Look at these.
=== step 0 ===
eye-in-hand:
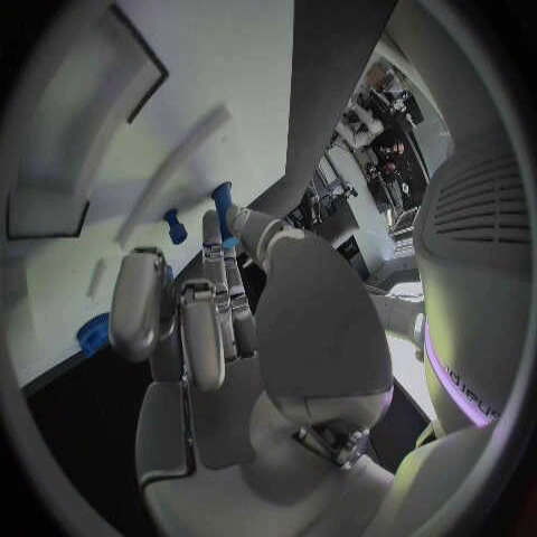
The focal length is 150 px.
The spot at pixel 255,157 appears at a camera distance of 0.132m.
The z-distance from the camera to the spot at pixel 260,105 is 0.081m.
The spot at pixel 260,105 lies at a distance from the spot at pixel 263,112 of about 0.007m.
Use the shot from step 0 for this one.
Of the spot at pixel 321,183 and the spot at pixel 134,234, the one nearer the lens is the spot at pixel 134,234.
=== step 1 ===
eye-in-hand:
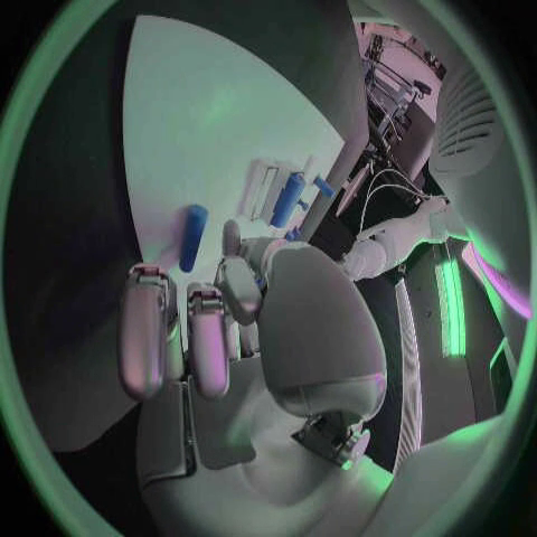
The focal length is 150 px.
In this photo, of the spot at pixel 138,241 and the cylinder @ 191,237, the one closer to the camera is the spot at pixel 138,241.
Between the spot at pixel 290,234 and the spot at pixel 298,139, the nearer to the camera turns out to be the spot at pixel 298,139.
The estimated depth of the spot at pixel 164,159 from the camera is 0.070m.
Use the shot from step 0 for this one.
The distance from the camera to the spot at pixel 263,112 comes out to 0.087m.
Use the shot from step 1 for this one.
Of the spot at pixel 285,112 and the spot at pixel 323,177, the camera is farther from the spot at pixel 323,177.
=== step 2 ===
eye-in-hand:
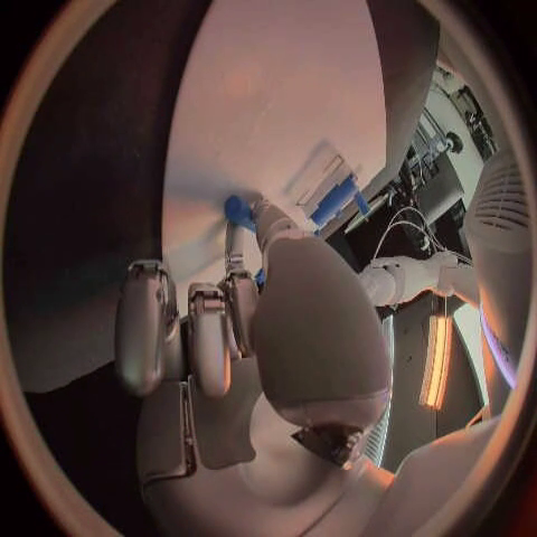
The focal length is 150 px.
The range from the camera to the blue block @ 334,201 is 0.147m.
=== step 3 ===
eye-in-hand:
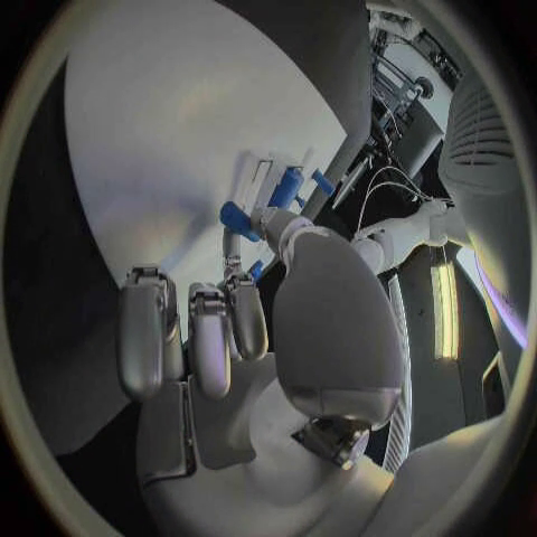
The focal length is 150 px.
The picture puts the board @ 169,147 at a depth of 0.060m.
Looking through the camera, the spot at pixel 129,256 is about 0.078m away.
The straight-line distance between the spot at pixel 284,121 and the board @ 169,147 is 0.099m.
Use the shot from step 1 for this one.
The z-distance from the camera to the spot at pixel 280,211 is 0.182m.
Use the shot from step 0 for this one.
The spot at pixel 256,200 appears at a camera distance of 0.235m.
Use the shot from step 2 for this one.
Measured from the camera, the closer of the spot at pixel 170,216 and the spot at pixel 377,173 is the spot at pixel 170,216.
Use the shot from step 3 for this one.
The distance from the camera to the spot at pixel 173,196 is 0.083m.
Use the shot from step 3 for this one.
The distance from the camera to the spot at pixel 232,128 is 0.081m.
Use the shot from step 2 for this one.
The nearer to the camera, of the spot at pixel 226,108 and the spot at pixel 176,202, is the spot at pixel 226,108.
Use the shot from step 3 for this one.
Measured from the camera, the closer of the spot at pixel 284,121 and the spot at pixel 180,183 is the spot at pixel 180,183.
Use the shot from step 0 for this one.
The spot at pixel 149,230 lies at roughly 0.096m from the camera.
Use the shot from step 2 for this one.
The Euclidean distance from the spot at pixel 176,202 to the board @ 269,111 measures 0.065m.
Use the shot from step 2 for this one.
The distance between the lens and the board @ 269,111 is 0.061m.
